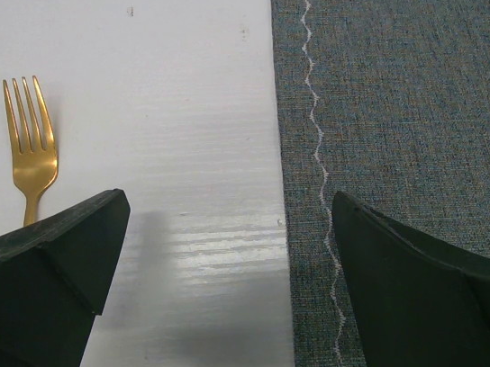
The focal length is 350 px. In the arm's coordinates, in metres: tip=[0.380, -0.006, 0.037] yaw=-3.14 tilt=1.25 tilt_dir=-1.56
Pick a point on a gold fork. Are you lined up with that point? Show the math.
Gold fork: pixel (35, 163)
Where the gripper would land, going straight down: (232, 214)
Error right in the image ≈ -0.111 m
Error up in the image ≈ 0.027 m
Image right, in the arm's axes = (cos(yaw), sin(yaw)) = (cos(-3.14), sin(-3.14)) = (-1.000, -0.002)
Image up, in the arm's axes = (-sin(yaw), cos(yaw)) = (0.002, -1.000)
Move = error right * image right + error up * image up = -0.111 * (-1.000, -0.002) + 0.027 * (0.002, -1.000) = (0.111, -0.027) m
New position = tip + move = (0.380, -0.006) + (0.111, -0.027) = (0.491, -0.033) m
Length of the move = sqrt(0.111^2 + (-0.027)^2) = 0.114 m
Lined up (within 0.02 m)? 0.114 >= 0.02, so no
